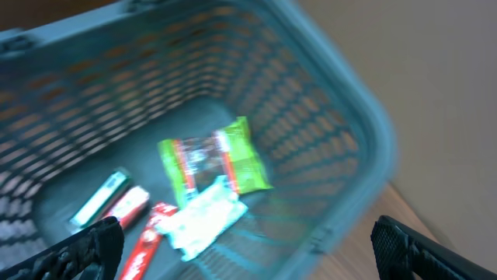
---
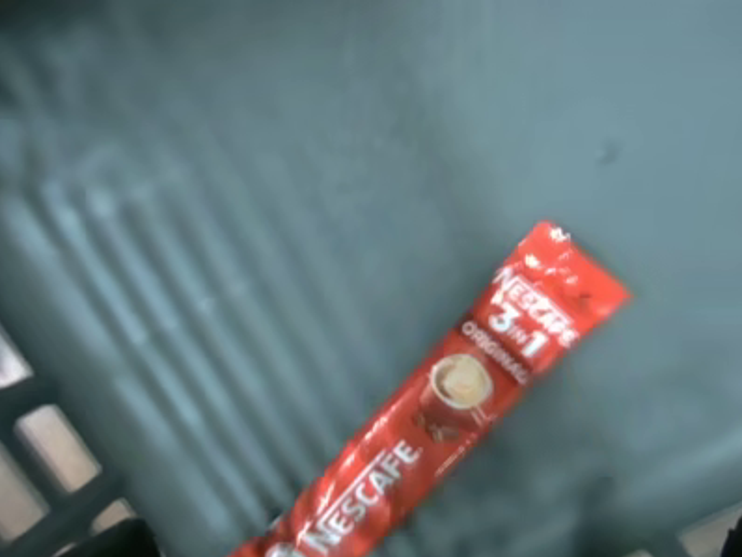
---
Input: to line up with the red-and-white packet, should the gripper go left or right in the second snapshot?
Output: Right.
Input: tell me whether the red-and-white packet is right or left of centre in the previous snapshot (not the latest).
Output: Left.
